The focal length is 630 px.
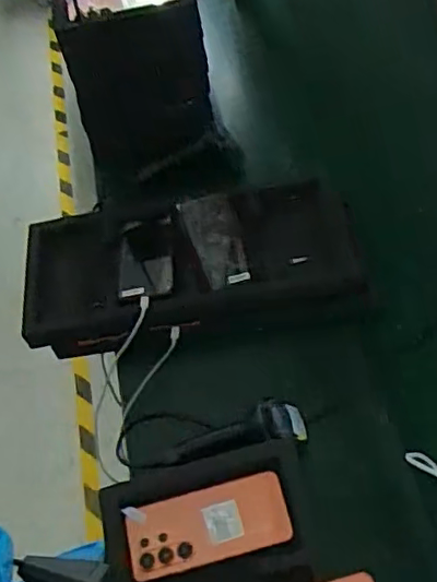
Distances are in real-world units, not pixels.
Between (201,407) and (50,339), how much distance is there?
9.30 inches

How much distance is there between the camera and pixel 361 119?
6.420ft

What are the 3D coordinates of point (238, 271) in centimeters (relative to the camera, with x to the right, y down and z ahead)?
(3.0, -2.9, 94.0)

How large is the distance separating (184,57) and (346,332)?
0.528 m

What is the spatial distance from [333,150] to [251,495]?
1.713 metres

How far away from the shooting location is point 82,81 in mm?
1070

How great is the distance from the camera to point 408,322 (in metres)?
0.847

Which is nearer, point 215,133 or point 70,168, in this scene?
point 215,133

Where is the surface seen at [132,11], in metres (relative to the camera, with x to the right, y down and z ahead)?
(-0.130, -0.425, 0.995)

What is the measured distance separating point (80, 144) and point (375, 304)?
159.9 centimetres

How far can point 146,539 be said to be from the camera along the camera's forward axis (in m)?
0.655

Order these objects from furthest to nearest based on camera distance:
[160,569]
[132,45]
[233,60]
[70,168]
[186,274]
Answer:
[70,168] → [233,60] → [132,45] → [186,274] → [160,569]

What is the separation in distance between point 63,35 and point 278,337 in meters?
0.577

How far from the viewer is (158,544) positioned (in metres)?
0.652

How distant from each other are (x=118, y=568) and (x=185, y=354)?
0.319 metres

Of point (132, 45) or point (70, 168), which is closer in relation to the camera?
point (132, 45)

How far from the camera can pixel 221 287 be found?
3.034 feet

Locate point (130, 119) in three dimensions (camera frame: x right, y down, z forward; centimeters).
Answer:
(-15.1, -29.5, 111.6)

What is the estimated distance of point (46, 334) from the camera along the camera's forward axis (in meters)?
0.902

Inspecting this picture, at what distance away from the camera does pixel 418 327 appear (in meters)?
0.837

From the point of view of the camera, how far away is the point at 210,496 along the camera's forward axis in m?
0.672

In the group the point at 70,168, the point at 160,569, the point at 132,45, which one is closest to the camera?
the point at 160,569

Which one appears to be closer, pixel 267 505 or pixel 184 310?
pixel 267 505
